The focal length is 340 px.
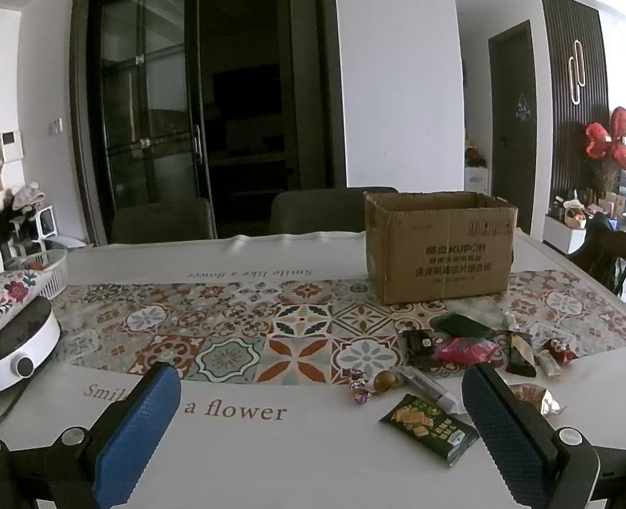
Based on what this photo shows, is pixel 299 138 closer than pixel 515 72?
Yes

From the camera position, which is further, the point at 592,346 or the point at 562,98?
the point at 562,98

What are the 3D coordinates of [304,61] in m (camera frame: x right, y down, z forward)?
(-0.050, -1.009, 1.584)

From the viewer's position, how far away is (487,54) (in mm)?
2978

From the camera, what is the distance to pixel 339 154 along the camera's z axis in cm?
157.3

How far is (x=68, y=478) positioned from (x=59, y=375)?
1.569ft

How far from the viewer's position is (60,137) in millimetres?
1583

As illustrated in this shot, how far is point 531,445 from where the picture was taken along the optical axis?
5.8 cm

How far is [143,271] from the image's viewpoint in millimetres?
754

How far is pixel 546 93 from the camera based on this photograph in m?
2.062

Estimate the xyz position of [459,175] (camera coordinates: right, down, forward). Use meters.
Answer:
(0.735, -0.403, 1.581)

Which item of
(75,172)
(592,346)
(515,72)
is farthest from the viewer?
(515,72)

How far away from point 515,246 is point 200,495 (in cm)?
82.4

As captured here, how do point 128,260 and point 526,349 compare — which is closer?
point 526,349

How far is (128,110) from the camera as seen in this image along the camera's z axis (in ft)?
5.414

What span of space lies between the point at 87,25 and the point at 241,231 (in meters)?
1.705

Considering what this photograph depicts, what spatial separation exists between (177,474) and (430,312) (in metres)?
0.413

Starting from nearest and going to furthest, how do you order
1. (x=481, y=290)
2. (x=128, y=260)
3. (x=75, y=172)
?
(x=481, y=290) → (x=128, y=260) → (x=75, y=172)

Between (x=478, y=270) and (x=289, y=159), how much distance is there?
146.4 cm

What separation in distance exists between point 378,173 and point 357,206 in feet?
2.395

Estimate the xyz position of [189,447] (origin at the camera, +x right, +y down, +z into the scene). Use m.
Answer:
(-0.125, 0.191, 0.286)

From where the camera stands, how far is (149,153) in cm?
174.3

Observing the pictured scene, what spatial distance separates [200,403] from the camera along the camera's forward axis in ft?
1.141
